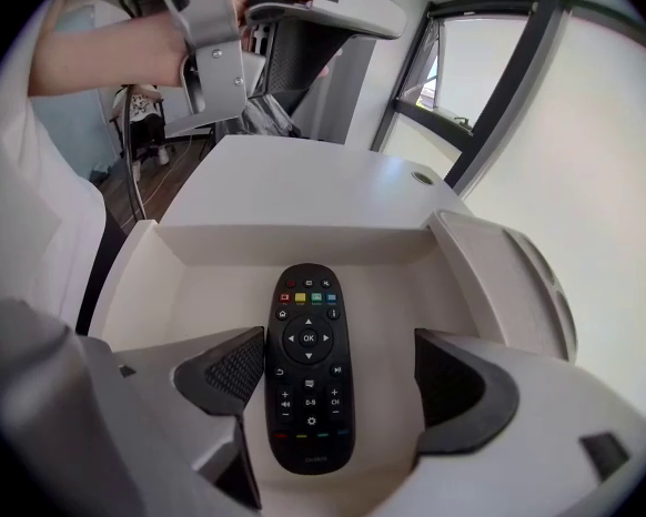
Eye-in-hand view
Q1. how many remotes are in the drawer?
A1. there's just one.

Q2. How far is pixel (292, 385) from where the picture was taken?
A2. 9.2 centimeters.

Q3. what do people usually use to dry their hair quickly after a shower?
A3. a hair dryer

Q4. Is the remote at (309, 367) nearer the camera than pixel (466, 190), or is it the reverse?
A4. The remote at (309, 367).

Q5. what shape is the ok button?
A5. it's round.

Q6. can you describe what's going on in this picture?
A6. a gripper with dark textured pads is open over a white drawer or tray that has a black item with lots of buttons lying in it. behind it there's a white surface, someone's bare arm on the left and a dark-framed window on the right. another person seems to be sitting in the background.

